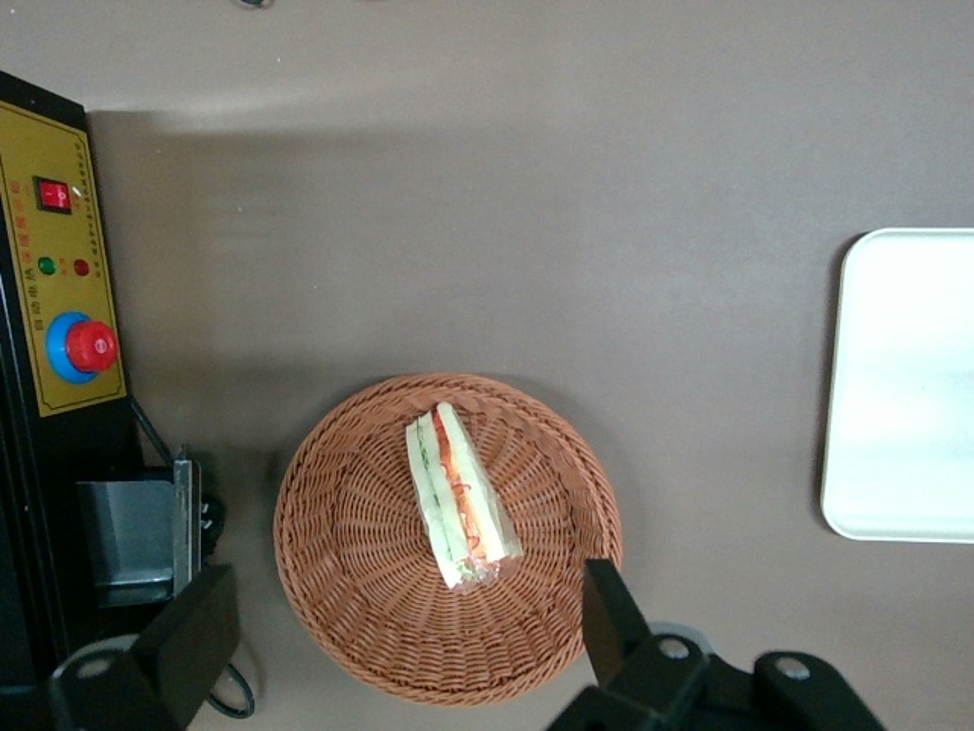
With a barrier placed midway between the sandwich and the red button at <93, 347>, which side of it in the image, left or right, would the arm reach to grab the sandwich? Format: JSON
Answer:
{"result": "right"}
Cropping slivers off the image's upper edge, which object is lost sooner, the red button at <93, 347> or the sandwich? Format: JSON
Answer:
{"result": "the red button"}
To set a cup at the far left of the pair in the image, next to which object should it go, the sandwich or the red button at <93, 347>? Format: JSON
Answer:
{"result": "the red button"}
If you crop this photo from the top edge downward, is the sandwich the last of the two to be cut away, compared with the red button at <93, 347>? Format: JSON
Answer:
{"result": "yes"}
